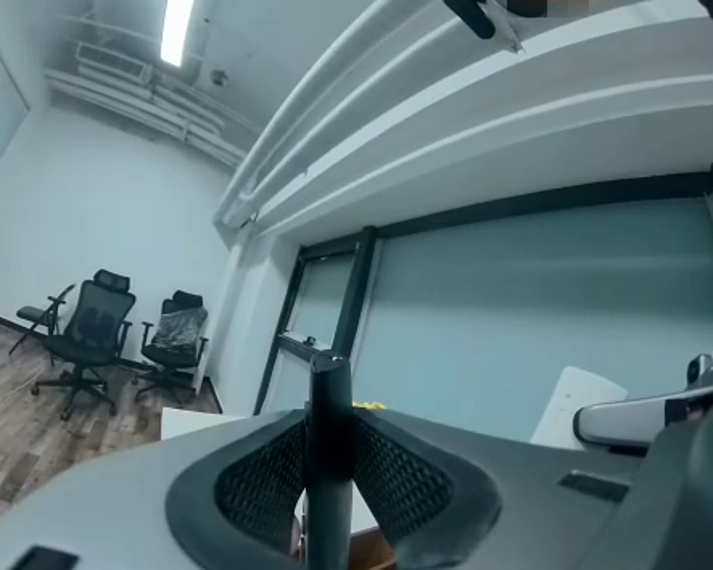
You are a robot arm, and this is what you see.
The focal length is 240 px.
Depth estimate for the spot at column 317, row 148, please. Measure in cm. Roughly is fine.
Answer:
Its depth is about 119 cm.
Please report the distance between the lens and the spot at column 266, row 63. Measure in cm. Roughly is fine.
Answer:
170 cm, roughly.
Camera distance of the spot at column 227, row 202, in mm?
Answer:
About 2034 mm.
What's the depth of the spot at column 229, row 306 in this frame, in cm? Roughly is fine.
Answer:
The spot at column 229, row 306 sits about 255 cm away.
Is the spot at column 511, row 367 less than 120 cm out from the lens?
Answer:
Yes.
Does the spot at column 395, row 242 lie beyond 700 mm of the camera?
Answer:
Yes.
